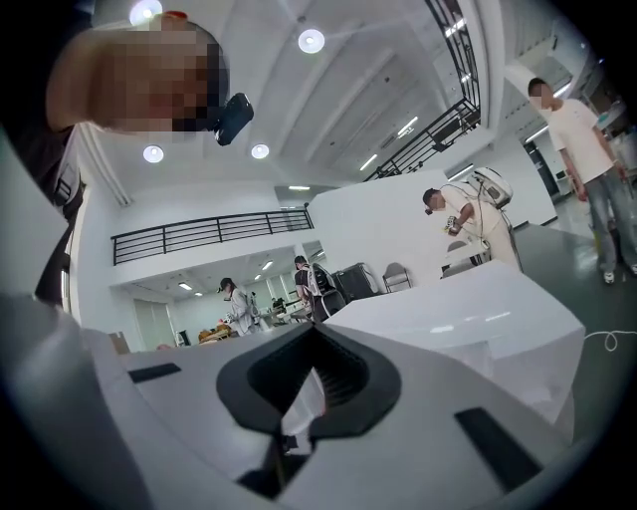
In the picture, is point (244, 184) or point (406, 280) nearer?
point (406, 280)

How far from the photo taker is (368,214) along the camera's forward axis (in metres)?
3.561

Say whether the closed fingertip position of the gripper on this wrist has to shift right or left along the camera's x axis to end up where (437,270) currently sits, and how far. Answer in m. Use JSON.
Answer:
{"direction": "right", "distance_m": 2.419}

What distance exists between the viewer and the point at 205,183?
410.9cm

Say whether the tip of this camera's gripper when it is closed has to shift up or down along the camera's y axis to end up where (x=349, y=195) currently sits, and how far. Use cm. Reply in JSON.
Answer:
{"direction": "up", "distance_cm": 157.6}

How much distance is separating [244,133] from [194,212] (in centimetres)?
308.1

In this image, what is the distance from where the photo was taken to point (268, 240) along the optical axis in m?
4.466

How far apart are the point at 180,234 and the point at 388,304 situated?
498.6 cm

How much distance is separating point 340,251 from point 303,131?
15.826 ft

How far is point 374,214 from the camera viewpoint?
3427mm

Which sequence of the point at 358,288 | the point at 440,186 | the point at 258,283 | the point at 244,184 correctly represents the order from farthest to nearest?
the point at 258,283
the point at 244,184
the point at 358,288
the point at 440,186

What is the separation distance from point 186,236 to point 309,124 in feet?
18.514

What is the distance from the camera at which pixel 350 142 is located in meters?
5.962

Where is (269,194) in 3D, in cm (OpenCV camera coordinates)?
(-177.2, -213.2, 531.5)

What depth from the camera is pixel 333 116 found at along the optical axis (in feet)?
14.790

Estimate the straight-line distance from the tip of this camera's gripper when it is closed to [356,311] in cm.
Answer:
32.4

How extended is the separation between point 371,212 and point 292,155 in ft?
15.614

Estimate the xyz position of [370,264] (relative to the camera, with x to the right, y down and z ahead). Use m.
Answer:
(1.394, 0.334, 3.726)

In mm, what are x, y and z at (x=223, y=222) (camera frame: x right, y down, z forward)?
(-2809, -872, 4087)

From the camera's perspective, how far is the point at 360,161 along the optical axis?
749.6cm

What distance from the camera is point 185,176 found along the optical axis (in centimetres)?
379.4

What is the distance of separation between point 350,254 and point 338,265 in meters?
0.636

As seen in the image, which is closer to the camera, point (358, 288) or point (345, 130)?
point (358, 288)

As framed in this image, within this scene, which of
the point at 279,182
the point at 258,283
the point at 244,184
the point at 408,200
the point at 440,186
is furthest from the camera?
the point at 258,283

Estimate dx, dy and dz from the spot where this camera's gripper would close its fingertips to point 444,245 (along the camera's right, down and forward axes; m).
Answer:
(2.459, -0.167, 2.266)

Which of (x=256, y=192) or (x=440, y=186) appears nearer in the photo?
(x=440, y=186)

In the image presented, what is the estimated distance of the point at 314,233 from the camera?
539.9cm
